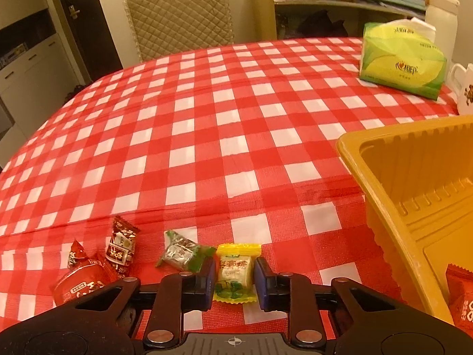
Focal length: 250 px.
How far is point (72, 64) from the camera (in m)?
2.199
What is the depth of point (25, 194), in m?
0.272
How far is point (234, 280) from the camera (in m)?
0.135
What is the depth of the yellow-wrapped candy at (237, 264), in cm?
15.0
